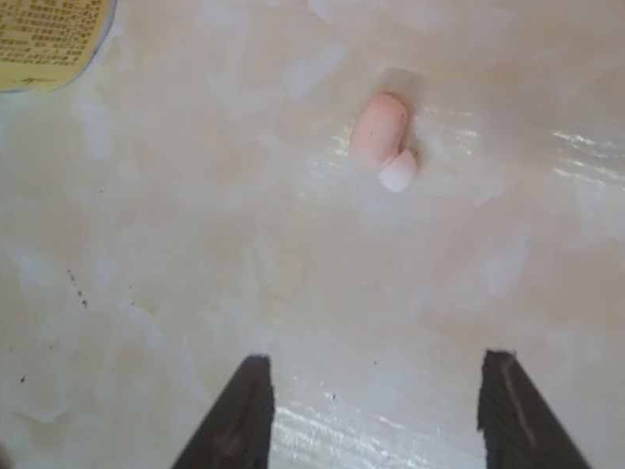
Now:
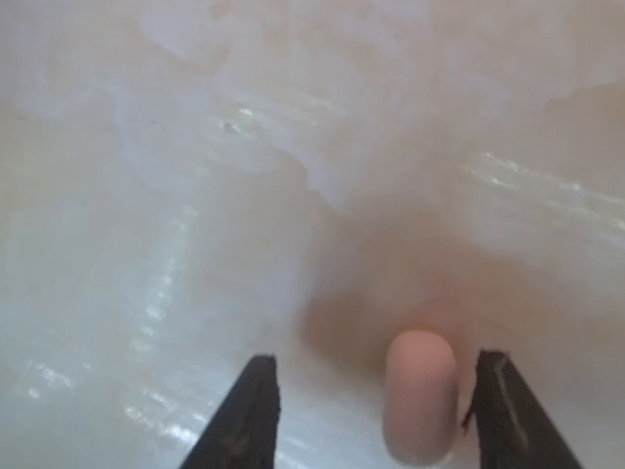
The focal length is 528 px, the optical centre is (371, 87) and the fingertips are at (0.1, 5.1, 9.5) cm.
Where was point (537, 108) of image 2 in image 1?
out of view
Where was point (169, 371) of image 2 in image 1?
[239, 137]
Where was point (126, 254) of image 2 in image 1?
[209, 68]
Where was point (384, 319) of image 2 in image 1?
[361, 86]
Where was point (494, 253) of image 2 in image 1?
[425, 33]
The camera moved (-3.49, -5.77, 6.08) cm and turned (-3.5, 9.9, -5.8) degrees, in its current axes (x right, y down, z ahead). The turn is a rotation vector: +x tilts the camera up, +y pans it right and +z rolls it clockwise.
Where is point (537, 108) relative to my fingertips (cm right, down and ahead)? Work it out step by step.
Match in image 1: out of view, so can't triangulate
Depth ~ 10.6 cm
Right of the camera = (x - centre x) * depth / focal length = (537 - 371) * 10.6 / 528 = 3.3 cm
Down from the camera = (y - centre y) * depth / focal length = (108 - 87) * 10.6 / 528 = 0.4 cm
From the fingertips = (right, down, depth) - fingertips = (3.3, 0.4, 10.6) - (0.1, 5.1, 9.5) = (3.2, -4.7, 1.1) cm
Is that point where the fingertips would close? no
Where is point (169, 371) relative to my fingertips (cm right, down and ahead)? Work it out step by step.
Match in image 1: (239, 137)
Lens distortion: small
With the camera's turn undone = (239, 137) rotated by (3.5, -9.9, 5.8) degrees = (134, 87)
Shift in y = 87 - 371 = -284 px
Pixels from centre = 87 - 87 = 0 px
Depth = (focal length * move down - pixels from centre * move ahead) / shift = (528 * (-5.77) - 0 * 6.08) / (-284) = (-3046.56 - 0) / (-284) = -3046.56 / (-284) = 10.7 cm
Right of the camera ~ -4.1 cm
Down from the camera ~ 5.4 cm
From the fingertips = (right, down, depth) - fingertips = (-4.1, 5.4, 10.7) - (0.1, 5.1, 9.5) = (-4.2, 0.3, 1.2) cm
Is that point where the fingertips would close? maybe
